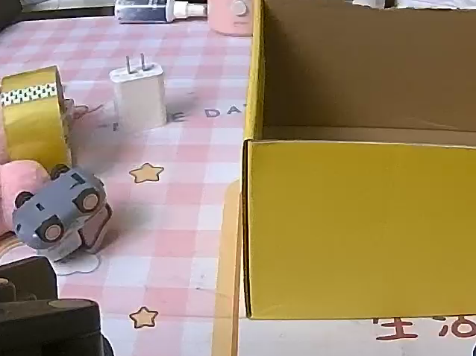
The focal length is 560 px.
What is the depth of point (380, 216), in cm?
26.6
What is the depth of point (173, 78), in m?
0.552
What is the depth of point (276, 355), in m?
0.294
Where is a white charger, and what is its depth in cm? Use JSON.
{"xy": [138, 86], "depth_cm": 44.5}
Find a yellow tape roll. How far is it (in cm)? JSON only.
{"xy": [30, 99], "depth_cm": 36.0}
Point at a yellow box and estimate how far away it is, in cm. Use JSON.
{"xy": [436, 163], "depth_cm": 24.7}
